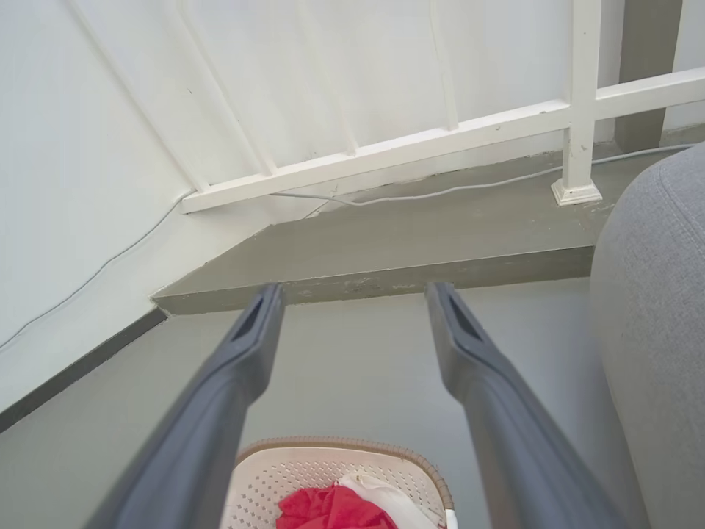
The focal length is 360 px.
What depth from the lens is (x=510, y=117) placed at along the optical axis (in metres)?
0.60

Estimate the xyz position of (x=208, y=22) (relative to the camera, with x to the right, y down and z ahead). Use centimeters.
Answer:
(-30.2, -51.1, 73.2)

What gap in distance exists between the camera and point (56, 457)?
0.70 metres

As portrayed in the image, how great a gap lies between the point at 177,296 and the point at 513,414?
3.082 feet

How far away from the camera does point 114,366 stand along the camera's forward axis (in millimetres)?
859

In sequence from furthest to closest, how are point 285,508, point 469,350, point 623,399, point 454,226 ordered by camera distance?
point 454,226
point 285,508
point 623,399
point 469,350

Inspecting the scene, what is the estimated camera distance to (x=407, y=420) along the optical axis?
0.53 m

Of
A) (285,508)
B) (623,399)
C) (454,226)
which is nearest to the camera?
(623,399)

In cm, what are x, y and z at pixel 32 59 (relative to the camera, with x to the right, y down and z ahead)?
(-57.4, -36.8, 59.8)

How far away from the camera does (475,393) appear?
7.4 cm

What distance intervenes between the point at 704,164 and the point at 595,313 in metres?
0.18

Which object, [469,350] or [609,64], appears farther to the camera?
[609,64]

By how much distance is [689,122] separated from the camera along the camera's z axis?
69.9 cm

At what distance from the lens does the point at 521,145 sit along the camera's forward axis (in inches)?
31.93

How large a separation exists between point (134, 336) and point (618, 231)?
1026 millimetres

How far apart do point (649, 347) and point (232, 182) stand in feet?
2.55

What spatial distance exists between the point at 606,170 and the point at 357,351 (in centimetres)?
59.1

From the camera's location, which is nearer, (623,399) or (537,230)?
(623,399)

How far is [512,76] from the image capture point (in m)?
0.74

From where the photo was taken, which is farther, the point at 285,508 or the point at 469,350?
the point at 285,508

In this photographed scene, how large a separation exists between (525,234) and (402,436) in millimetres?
399

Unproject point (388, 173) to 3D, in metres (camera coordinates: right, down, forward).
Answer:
(0.095, -0.237, 0.930)

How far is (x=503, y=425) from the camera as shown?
0.06 metres
